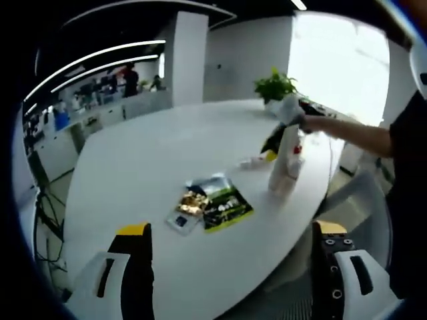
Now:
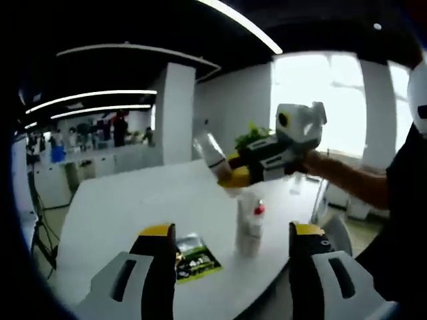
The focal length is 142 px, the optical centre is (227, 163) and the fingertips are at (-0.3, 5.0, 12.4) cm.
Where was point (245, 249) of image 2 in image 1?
[279, 191]
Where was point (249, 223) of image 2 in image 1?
[288, 163]
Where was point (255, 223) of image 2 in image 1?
[294, 162]
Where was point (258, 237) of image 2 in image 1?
[295, 178]
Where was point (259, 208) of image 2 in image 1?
[297, 147]
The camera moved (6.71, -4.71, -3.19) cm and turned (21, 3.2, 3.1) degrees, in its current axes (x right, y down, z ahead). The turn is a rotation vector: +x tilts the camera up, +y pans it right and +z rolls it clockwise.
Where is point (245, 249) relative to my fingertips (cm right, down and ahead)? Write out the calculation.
Same point in image 1: (279, 191)
Lens distortion: significant, but it mostly cancels in the depth
With the camera's turn undone = (279, 191) rotated by (-21, -3.2, -3.1) degrees = (280, 248)
Shift in x = 280 − 245 = 35 px
Pixels from centre = 280 − 227 = 53 px
Depth = (focal length × move right − pixels from centre × move ahead) ÷ shift = (142 × 6.71 − 53 × (-3.19)) ÷ 35 = (952.82 − (-169.07)) ÷ 35 = 1121.89 ÷ 35 = 32.1 cm
Right of the camera ≈ 4.7 cm
Down from the camera ≈ 22.5 cm
Offset = (right, down, depth) − fingertips = (4.7, 22.5, 32.1) − (-0.3, 5.0, 12.4) = (5.0, 17.5, 19.7) cm
Would closing now pinch that exact spot? no
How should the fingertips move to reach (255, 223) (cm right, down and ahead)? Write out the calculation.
Same point in image 1: (294, 162)
Lens distortion: too large to triangulate
Estimated depth ≈ 30.3 cm
Right of the camera ≈ 6.5 cm
Down from the camera ≈ 13.6 cm
Offset = (right, down, depth) − fingertips = (6.5, 13.6, 30.3) − (-0.3, 5.0, 12.4) = (6.8, 8.6, 17.9) cm
Would closing now pinch that exact spot? no
